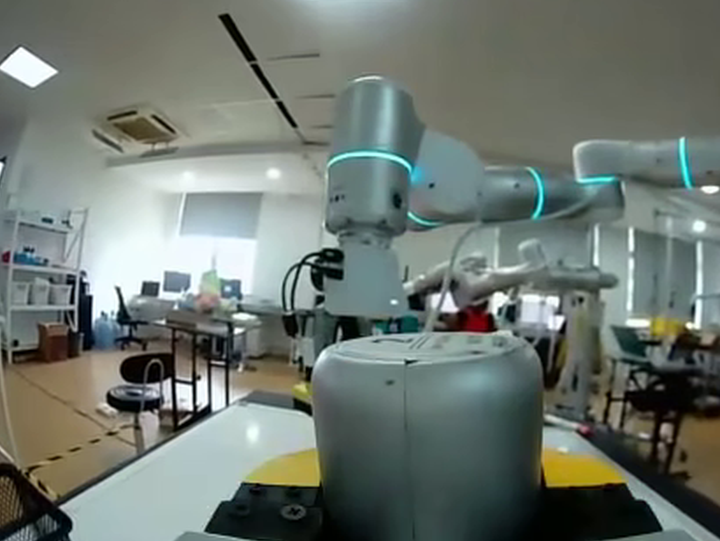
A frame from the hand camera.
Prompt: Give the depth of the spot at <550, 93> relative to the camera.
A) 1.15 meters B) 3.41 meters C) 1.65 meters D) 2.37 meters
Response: D) 2.37 meters

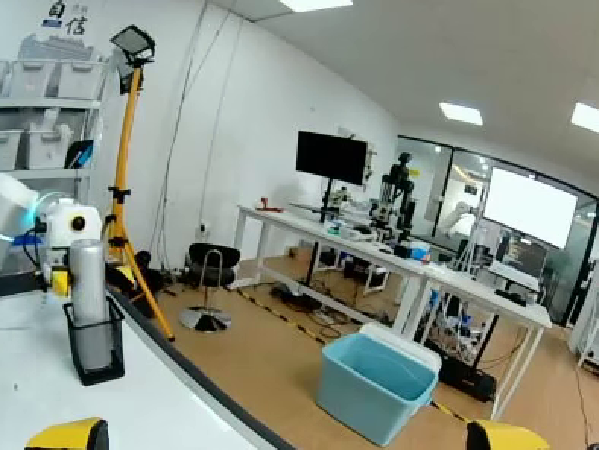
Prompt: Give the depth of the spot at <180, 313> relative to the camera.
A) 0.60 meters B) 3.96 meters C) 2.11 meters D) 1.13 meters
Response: C) 2.11 meters

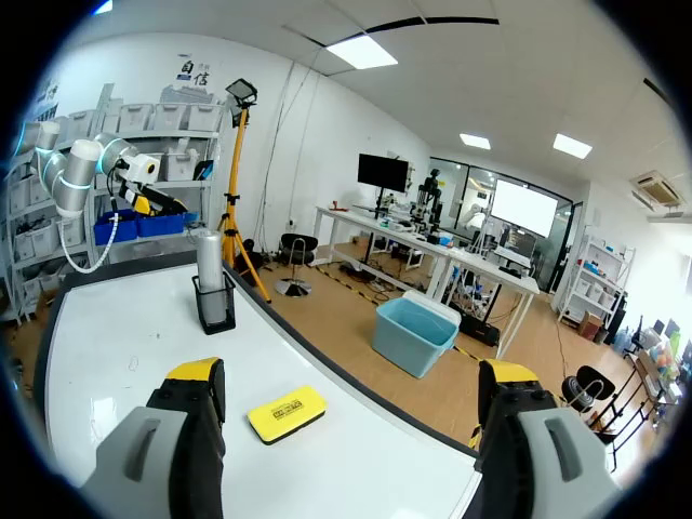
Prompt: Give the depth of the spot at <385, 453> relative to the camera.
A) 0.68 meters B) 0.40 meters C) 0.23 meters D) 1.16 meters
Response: C) 0.23 meters

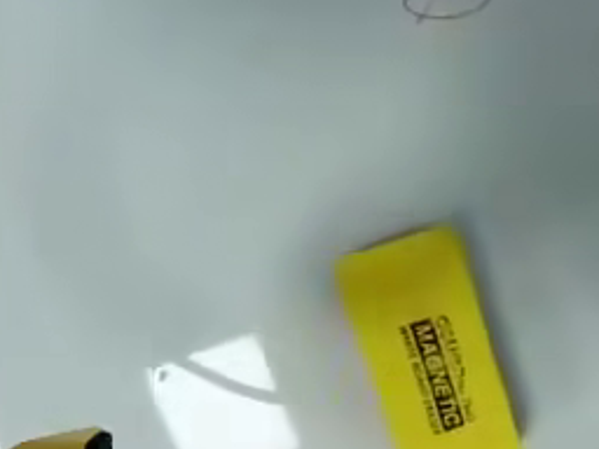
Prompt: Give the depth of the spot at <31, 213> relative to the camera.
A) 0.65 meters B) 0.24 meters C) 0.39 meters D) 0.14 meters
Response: B) 0.24 meters

